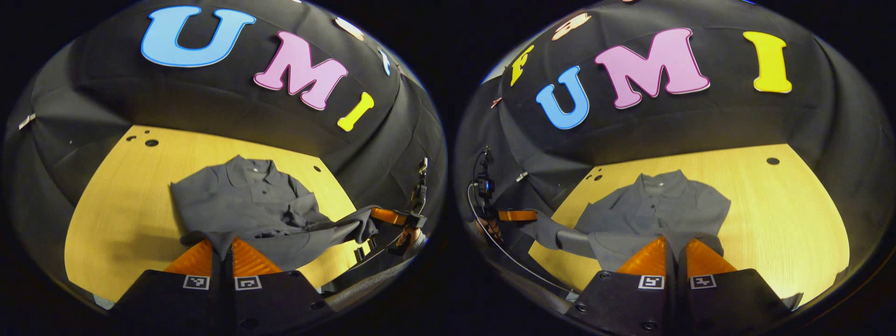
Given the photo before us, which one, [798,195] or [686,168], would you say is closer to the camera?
[798,195]

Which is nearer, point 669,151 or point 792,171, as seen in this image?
point 792,171

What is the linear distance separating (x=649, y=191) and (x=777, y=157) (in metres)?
0.517

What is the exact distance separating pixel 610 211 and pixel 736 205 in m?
0.405

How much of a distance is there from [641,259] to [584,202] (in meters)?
0.625

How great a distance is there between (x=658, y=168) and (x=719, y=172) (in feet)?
0.887

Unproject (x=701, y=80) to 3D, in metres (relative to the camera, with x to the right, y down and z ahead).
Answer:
(0.099, -0.333, 0.415)

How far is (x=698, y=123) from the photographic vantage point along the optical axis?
559 millimetres

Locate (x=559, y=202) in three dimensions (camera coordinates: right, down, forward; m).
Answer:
(-0.832, 0.280, 0.845)

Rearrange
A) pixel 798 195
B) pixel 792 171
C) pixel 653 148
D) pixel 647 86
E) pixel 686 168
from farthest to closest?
pixel 653 148, pixel 686 168, pixel 647 86, pixel 792 171, pixel 798 195

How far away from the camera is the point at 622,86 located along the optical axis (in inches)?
17.66

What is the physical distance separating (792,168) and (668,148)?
0.530 meters

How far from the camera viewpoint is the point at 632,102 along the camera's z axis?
0.501m

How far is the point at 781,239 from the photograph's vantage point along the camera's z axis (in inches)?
8.82

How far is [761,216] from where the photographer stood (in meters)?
0.300

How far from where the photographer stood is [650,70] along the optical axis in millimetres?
401

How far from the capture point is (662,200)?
458mm

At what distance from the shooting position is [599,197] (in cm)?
59.1

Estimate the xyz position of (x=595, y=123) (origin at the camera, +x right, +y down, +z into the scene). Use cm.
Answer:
(-34.5, -22.8, 58.5)

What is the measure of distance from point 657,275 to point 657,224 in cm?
31.9

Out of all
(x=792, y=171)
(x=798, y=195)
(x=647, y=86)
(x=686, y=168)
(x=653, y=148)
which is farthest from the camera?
(x=653, y=148)

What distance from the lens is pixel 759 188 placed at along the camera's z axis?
0.382 meters

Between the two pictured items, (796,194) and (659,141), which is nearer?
(796,194)
